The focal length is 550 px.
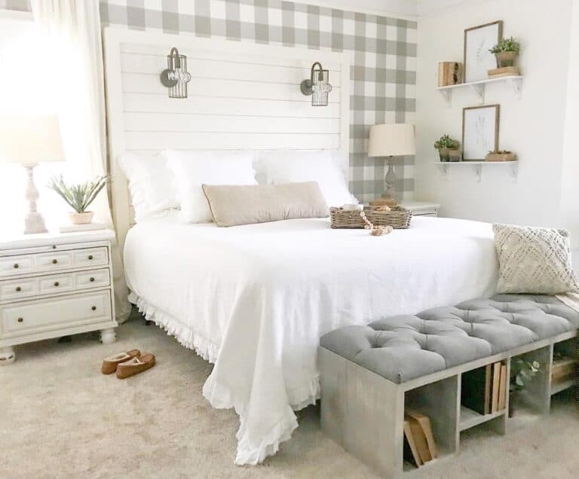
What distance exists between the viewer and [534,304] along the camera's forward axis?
2.39 metres

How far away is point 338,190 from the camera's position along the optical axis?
3.95 metres

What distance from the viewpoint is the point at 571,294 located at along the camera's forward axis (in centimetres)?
250

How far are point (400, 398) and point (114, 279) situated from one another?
7.64 feet

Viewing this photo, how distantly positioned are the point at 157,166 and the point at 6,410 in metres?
1.73

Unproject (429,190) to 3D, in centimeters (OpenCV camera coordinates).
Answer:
(126, -44, 495)

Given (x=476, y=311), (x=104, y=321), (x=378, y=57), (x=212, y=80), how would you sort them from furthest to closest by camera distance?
(x=378, y=57) > (x=212, y=80) > (x=104, y=321) > (x=476, y=311)

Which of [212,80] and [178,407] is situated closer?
[178,407]

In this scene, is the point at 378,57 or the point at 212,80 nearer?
the point at 212,80

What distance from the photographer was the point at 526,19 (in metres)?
3.92

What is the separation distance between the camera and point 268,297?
197 cm

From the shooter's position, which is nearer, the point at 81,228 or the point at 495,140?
the point at 81,228

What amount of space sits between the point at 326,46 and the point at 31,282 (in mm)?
2886

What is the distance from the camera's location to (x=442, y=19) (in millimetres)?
4645

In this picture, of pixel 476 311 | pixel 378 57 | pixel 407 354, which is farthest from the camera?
pixel 378 57

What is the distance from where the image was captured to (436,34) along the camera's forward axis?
473cm

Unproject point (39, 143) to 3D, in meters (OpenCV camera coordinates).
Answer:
(-1.36, -0.52, 3.01)

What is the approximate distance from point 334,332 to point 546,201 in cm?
257

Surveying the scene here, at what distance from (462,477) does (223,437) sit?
2.89 feet

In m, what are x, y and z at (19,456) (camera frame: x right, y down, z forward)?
(-0.99, 0.79, 2.02)

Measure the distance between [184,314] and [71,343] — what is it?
3.49 feet

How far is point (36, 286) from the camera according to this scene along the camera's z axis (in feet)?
9.72

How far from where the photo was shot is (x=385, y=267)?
2248 mm
